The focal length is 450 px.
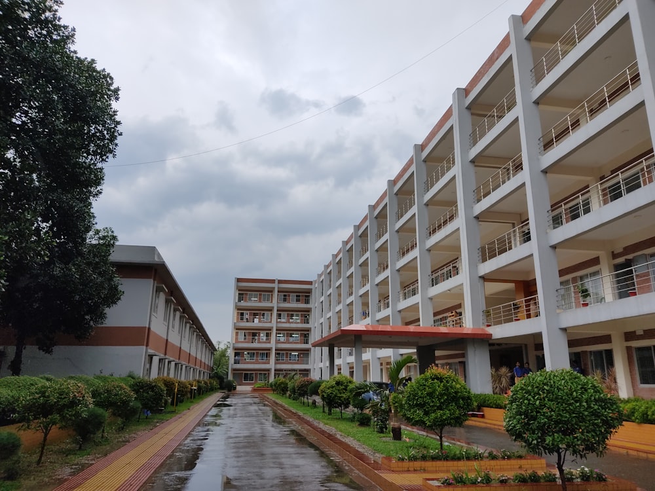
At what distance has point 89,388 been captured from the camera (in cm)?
1241

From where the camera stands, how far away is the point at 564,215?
55.0ft

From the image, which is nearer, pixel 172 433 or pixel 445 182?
pixel 172 433

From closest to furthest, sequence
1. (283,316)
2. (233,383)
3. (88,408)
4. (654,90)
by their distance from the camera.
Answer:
(88,408) → (654,90) → (233,383) → (283,316)

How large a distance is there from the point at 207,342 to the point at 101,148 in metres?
46.1

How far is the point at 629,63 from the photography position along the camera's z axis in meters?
15.0

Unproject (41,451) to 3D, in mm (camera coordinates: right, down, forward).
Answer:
(-5399, 3890, 8555)

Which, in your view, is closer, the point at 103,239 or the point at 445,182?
the point at 103,239

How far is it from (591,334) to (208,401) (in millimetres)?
24591

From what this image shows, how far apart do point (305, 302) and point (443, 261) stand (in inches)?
1610

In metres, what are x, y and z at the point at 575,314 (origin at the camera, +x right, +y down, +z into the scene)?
(7.94, 2.21, 14.52)

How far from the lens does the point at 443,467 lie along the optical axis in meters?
8.04

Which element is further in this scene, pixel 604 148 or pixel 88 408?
pixel 604 148

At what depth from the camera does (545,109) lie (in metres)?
17.4

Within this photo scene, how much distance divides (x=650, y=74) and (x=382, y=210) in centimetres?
2331

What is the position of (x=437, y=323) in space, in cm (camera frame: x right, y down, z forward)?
(750, 531, 3097)

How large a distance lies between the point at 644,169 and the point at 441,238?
10.4m

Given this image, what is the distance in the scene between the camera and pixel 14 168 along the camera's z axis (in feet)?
37.6

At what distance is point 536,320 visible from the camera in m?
16.1

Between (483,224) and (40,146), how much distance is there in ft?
62.0

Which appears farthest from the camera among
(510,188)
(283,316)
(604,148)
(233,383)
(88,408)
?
(283,316)

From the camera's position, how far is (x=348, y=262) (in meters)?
45.6

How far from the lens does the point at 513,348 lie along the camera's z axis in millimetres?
23156
